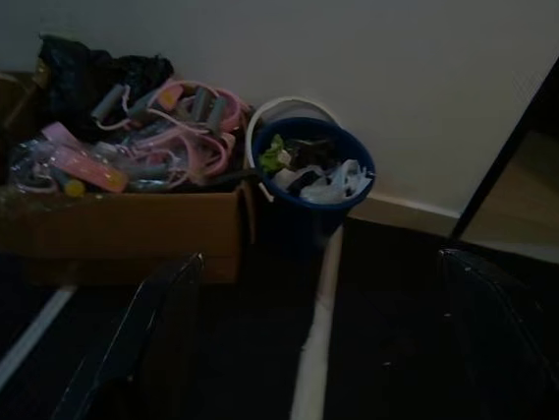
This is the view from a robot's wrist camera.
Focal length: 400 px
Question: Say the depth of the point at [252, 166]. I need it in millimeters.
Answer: 867

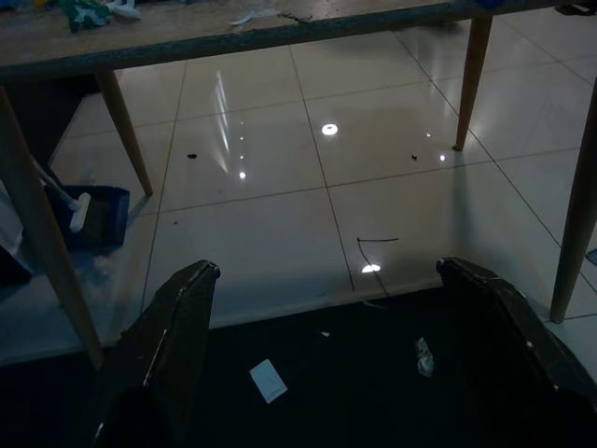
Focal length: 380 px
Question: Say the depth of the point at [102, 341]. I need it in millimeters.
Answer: 936

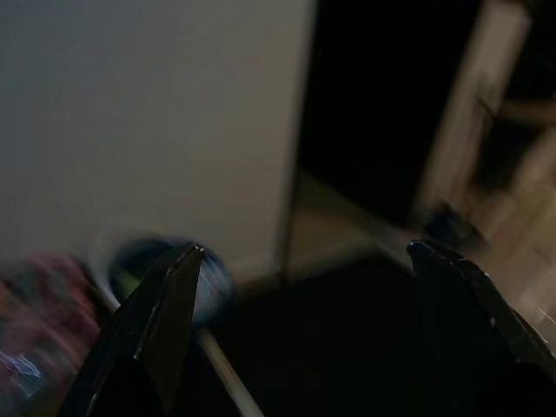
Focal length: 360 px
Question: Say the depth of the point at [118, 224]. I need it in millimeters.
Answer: 893

